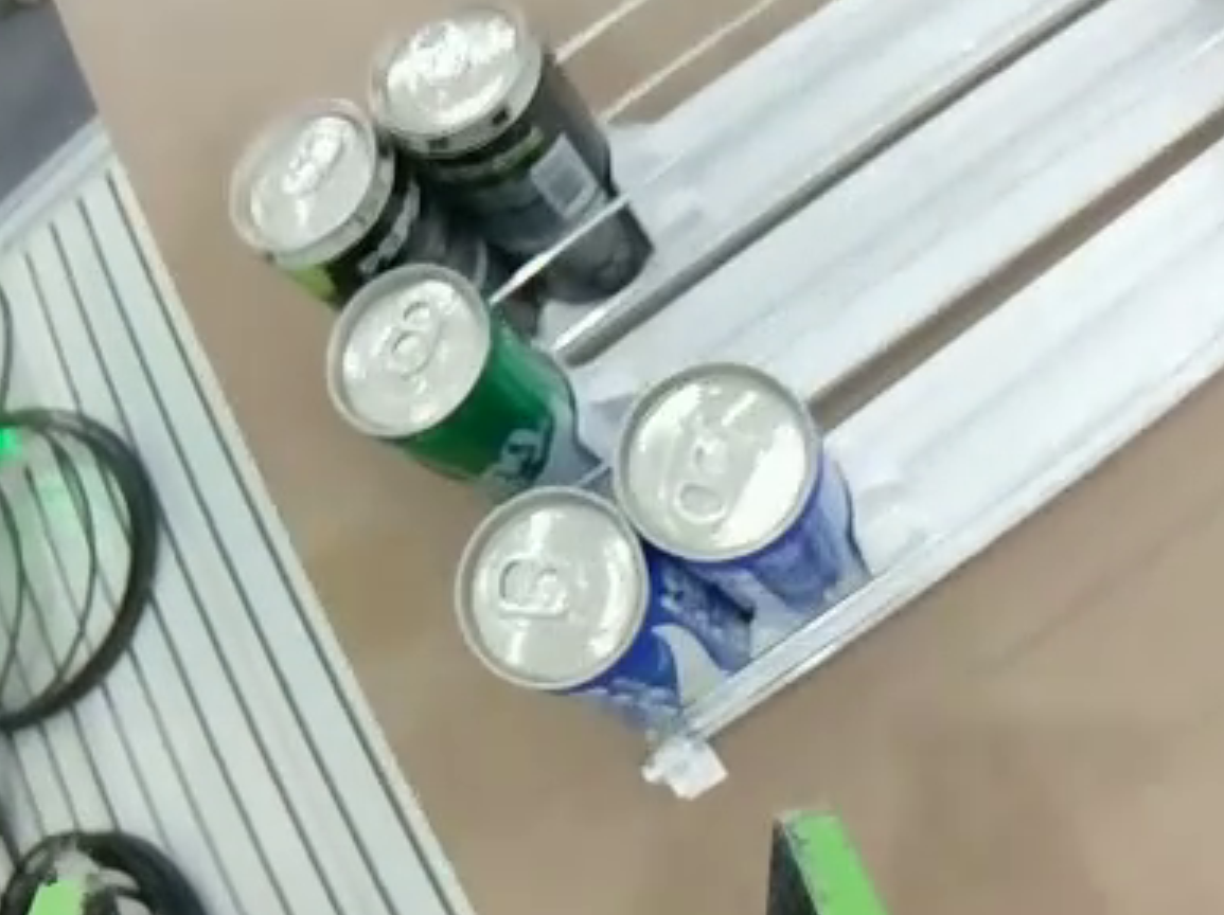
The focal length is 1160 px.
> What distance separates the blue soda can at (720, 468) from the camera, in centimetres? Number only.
27.9
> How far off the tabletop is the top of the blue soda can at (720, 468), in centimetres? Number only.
14.3
